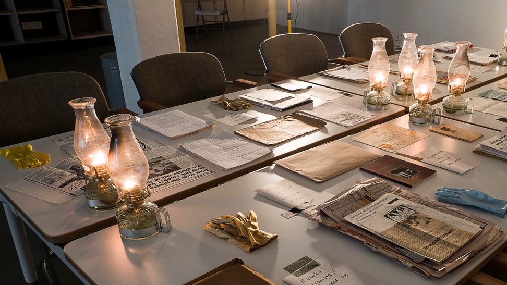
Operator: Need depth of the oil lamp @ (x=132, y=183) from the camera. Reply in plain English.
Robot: In this image, the depth of the oil lamp @ (x=132, y=183) is roughly 132 centimeters.
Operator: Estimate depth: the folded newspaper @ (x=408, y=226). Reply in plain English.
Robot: From the viewpoint of this photo, the folded newspaper @ (x=408, y=226) is 134 centimeters away.
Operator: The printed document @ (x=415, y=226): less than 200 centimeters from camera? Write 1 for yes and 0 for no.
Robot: 1
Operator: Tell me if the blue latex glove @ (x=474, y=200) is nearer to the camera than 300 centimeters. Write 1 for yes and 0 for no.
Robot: 1
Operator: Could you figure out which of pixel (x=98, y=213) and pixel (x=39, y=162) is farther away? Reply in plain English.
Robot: Out of pixel (x=98, y=213) and pixel (x=39, y=162), the one further from the camera is pixel (x=39, y=162).
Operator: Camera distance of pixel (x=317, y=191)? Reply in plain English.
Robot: From the viewpoint of this photo, pixel (x=317, y=191) is 153 centimeters away.
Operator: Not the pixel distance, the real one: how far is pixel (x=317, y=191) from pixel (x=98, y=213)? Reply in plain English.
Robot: The Euclidean distance from pixel (x=317, y=191) to pixel (x=98, y=213) measures 53 centimeters.
